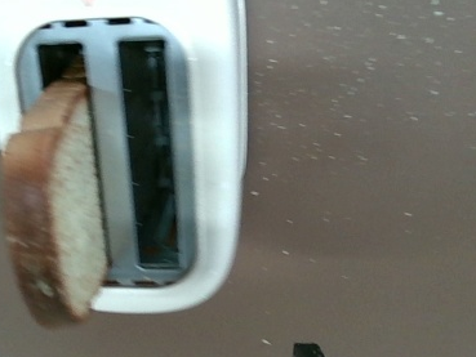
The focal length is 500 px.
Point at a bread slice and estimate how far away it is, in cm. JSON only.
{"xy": [54, 231], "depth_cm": 20.1}
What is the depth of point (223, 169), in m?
0.260
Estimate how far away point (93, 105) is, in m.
0.258
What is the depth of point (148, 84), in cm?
26.3
